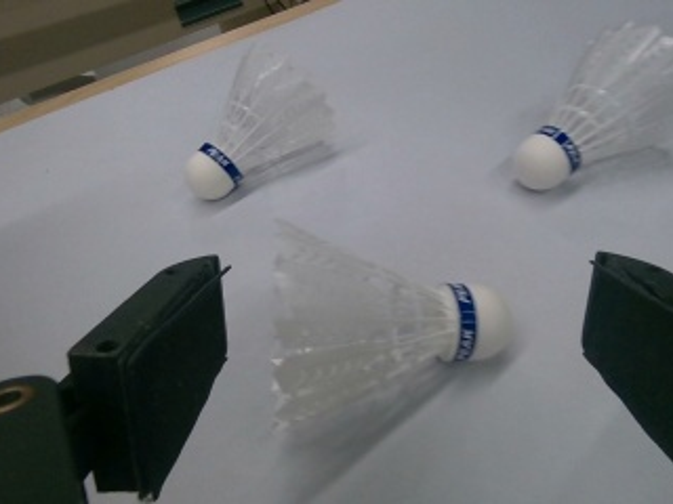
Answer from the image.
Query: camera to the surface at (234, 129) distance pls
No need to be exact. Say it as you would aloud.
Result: twenty-four centimetres
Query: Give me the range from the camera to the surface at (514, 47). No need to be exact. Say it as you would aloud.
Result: thirty-three centimetres
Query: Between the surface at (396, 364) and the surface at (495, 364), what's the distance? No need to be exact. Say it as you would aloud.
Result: four centimetres
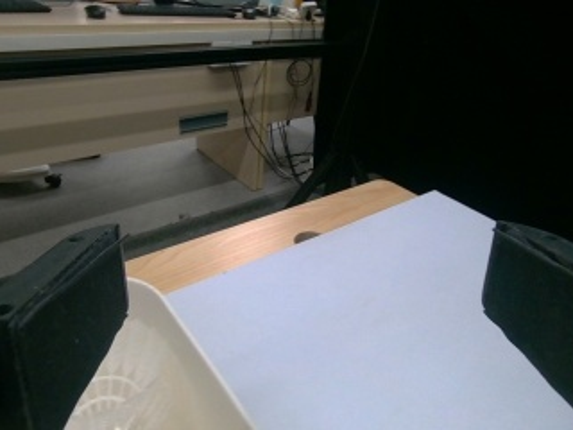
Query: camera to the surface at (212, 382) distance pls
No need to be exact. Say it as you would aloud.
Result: sixteen centimetres
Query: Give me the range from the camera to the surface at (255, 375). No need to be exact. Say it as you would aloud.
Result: thirty-three centimetres
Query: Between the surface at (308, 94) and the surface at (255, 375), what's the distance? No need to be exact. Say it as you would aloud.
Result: one hundred sixty centimetres
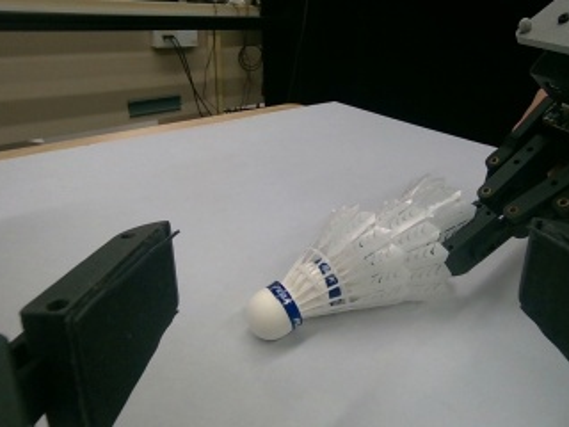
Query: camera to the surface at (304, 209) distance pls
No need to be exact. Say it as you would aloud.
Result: thirty-three centimetres
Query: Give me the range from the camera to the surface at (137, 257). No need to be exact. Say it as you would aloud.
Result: eight centimetres
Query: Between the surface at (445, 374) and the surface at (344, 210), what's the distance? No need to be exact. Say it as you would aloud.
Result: ten centimetres
